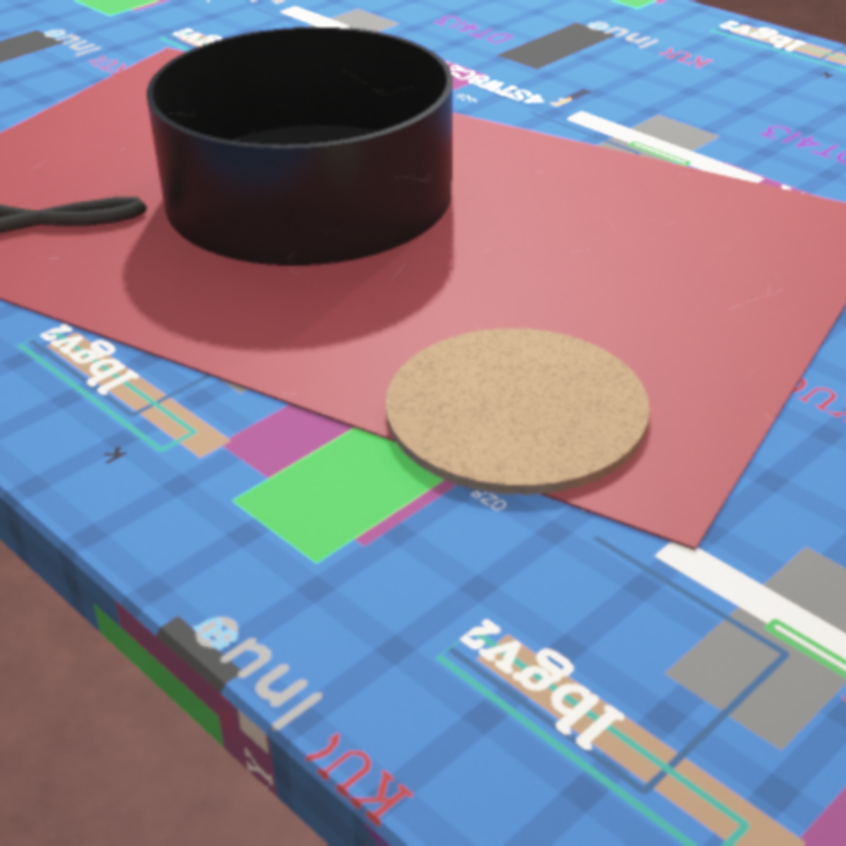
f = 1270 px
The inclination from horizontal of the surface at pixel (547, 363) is 0 degrees.
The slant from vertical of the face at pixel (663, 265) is 90 degrees.
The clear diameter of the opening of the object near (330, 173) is 5 in.
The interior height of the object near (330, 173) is 2 in.
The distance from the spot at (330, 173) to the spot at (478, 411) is 5 in.
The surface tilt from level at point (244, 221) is 89 degrees.
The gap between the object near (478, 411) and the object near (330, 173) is 3 in.
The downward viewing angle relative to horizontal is 37 degrees.
